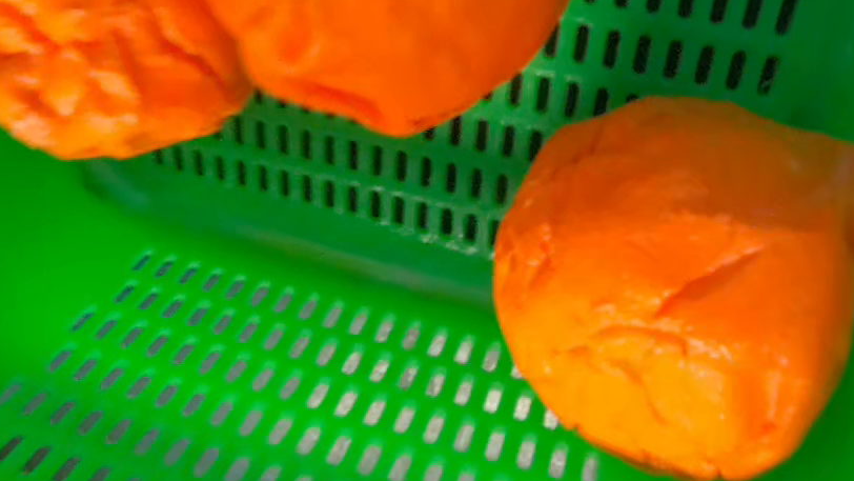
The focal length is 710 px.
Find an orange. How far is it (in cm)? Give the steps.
Position in the image: (689, 225)
Endpoints: (502, 225), (851, 339)
Span in the image = sqrt((851 - 502)^2 + (339 - 225)^2) = 367 px
Physical span ≈ 6.1 cm
Distance from the camera = focal length * physical span / span in the image = 710 * 6.1 / 367 = 11.8 cm
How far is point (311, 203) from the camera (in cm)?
19.0
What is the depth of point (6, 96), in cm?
13.5
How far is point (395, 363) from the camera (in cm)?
17.2
